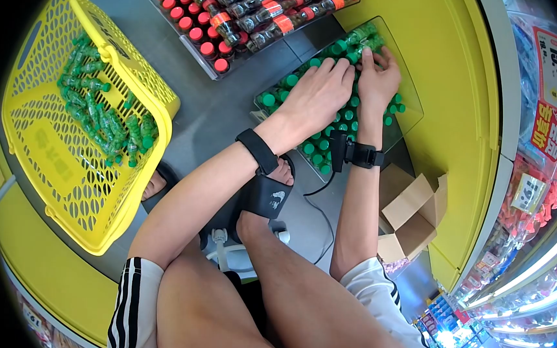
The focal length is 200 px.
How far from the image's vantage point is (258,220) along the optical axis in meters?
0.43

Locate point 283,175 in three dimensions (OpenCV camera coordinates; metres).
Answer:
(0.011, 0.003, 0.475)

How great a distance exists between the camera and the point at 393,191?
585mm

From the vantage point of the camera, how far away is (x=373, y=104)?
26.2cm

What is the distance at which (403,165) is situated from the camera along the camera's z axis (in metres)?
0.60

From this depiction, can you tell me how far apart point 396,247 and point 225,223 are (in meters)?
0.51

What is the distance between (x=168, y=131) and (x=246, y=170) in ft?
0.34

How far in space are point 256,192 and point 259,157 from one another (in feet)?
0.77

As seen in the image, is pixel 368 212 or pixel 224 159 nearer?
pixel 224 159

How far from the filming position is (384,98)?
26.0 centimetres

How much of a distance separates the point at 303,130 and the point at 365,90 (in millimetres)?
120

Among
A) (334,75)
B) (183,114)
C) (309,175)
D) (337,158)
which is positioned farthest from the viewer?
(309,175)

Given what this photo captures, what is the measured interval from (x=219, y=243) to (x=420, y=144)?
2.045ft

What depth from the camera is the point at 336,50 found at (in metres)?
0.30

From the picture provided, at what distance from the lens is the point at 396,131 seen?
16.01 inches

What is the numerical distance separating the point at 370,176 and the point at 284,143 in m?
0.14

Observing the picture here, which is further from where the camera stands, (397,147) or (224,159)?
(397,147)

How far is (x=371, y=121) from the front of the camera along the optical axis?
268 mm

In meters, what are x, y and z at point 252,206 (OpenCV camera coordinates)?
(-0.061, 0.075, 0.463)

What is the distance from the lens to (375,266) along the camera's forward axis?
279 millimetres

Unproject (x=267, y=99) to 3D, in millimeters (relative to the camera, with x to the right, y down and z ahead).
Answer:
(-20, -127, 324)

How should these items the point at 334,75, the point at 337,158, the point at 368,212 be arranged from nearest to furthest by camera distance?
the point at 334,75
the point at 368,212
the point at 337,158

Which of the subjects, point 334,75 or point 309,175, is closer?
point 334,75
